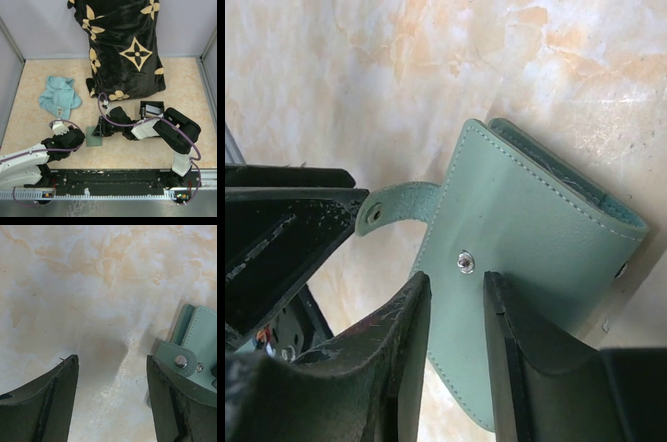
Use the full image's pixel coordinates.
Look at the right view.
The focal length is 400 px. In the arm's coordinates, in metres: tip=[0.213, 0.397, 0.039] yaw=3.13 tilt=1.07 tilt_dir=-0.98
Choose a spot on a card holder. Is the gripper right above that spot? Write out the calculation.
Card holder: at (521, 221)
Spot straight below the gripper: (477, 275)
Offset right in the picture ≈ 0.023 m
Offset up in the picture ≈ 0.021 m
Picture right, in the arm's axes = (cos(yaw), sin(yaw)) = (cos(3.13), sin(3.13)) = (-1.000, 0.012)
Picture up, in the arm's axes = (-sin(yaw), cos(yaw)) = (-0.012, -1.000)
Move = offset right * picture right + offset up * picture up = 0.023 * (-1.000, 0.012) + 0.021 * (-0.012, -1.000) = (-0.023, -0.021) m
Goal = tip + move = (0.213, 0.397) + (-0.023, -0.021) = (0.190, 0.376) m
Distance to move = sqrt((-0.023)^2 + (-0.021)^2) = 0.031 m
Lined up (within 0.02 m)? 0.031 >= 0.02, so no
